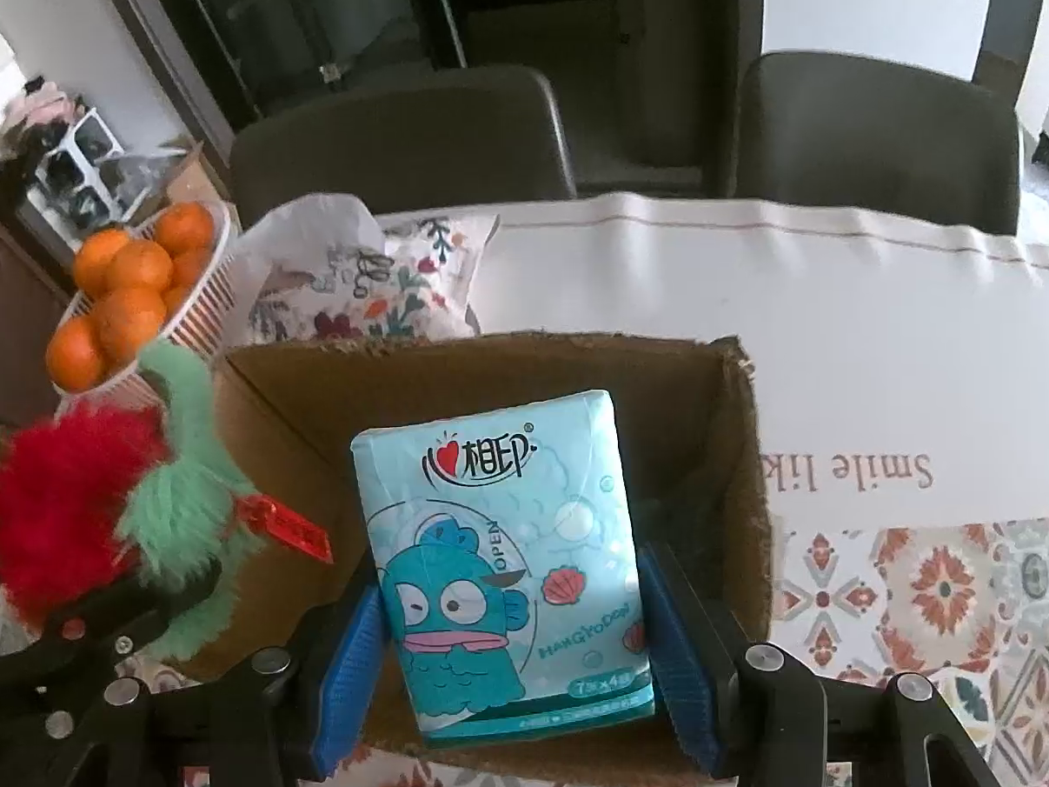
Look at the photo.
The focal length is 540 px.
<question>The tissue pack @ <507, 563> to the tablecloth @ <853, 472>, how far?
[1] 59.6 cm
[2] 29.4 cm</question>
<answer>2</answer>
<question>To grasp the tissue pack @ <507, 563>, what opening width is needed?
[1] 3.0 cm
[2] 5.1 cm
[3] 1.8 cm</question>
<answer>2</answer>
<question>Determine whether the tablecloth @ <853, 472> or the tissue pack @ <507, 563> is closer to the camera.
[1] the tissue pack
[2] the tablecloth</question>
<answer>1</answer>
